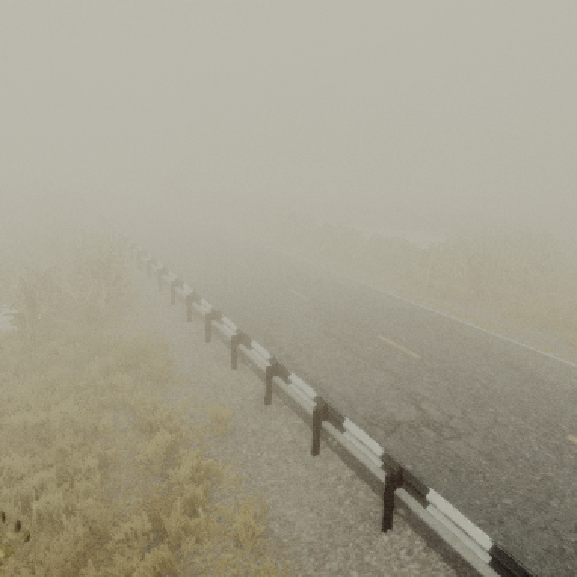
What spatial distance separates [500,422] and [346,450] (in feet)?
10.3

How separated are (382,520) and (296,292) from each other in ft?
38.8

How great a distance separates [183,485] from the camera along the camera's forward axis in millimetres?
7514

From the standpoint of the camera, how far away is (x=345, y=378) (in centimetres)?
1118

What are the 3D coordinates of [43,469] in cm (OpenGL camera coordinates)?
(-386, -284, -836)

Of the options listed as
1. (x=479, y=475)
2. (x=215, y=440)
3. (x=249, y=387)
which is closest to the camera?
(x=479, y=475)

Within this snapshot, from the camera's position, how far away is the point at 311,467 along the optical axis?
27.5 ft

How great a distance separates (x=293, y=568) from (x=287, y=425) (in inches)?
133

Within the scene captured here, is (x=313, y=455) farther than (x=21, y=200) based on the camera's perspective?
No

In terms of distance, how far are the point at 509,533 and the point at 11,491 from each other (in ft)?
23.3

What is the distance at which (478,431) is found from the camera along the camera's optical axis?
350 inches

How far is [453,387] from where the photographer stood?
1062 centimetres

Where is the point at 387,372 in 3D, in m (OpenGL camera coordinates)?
(2.38, -1.94, -11.41)

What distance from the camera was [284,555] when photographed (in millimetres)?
6611

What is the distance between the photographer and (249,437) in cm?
930

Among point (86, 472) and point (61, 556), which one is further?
point (86, 472)

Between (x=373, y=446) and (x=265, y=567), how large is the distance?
221 centimetres

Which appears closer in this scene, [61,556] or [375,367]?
[61,556]

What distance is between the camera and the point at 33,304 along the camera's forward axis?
13.2m

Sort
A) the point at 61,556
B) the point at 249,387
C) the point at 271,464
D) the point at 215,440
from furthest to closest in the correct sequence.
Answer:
1. the point at 249,387
2. the point at 215,440
3. the point at 271,464
4. the point at 61,556
